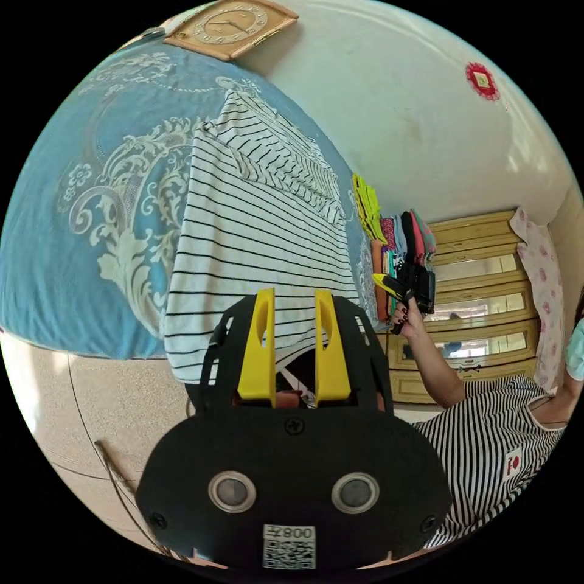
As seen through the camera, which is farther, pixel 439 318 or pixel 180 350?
pixel 439 318

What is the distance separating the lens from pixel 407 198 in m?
1.773

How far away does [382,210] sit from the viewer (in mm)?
2097

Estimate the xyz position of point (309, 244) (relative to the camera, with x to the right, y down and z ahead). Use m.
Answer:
(0.065, -0.206, 0.658)

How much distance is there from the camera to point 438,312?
2098mm

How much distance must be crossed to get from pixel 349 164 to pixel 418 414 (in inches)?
137.81

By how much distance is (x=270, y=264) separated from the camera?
48.5 cm

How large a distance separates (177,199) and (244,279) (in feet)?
0.824

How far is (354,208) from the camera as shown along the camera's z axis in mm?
1271

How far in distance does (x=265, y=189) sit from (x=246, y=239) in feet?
0.737

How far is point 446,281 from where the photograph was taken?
6.704ft

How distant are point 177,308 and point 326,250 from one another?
65.1 centimetres

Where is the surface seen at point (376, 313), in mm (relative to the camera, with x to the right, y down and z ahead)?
(664, 139, 1265)

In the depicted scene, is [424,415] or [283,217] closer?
[283,217]

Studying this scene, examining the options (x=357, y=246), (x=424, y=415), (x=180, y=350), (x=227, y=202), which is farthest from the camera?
(x=424, y=415)

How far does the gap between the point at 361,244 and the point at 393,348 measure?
209.4 centimetres

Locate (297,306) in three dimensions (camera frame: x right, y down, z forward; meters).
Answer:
(0.013, 0.032, 0.543)

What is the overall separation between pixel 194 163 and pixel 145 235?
234mm

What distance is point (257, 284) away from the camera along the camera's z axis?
43.8cm

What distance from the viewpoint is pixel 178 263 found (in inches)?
11.07

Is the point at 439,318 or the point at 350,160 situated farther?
the point at 439,318

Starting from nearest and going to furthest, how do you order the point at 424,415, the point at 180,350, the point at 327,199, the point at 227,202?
1. the point at 180,350
2. the point at 227,202
3. the point at 327,199
4. the point at 424,415

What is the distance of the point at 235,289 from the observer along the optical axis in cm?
38.7
